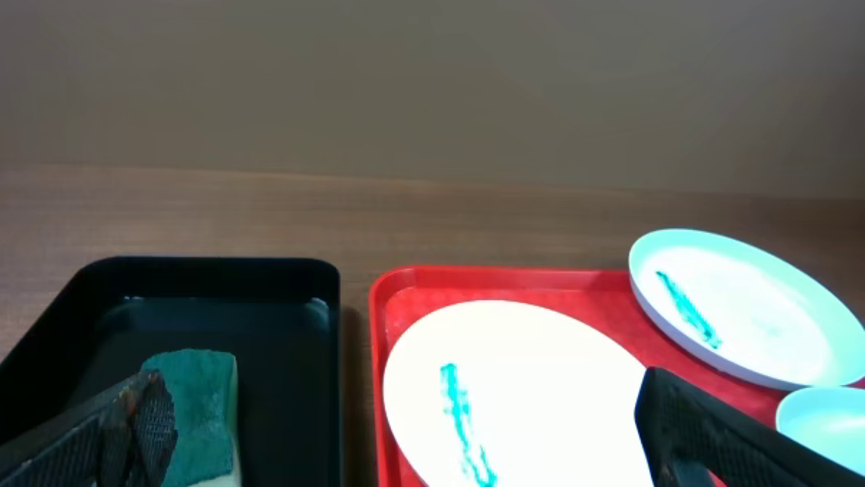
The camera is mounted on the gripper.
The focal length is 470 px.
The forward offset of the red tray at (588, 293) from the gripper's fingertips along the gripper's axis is 11.3 inches.
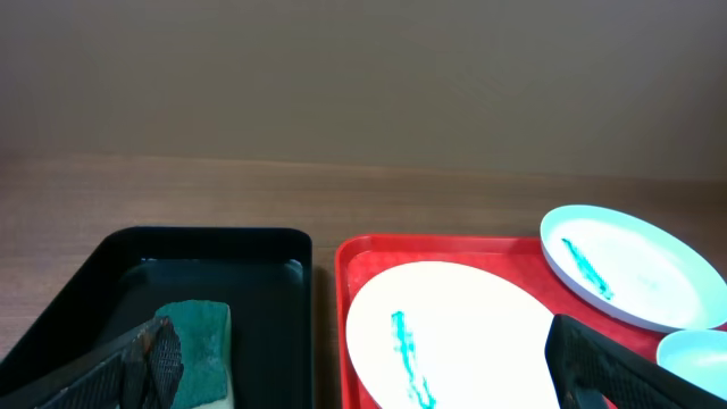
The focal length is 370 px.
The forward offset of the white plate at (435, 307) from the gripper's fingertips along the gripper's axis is 7.6 inches.
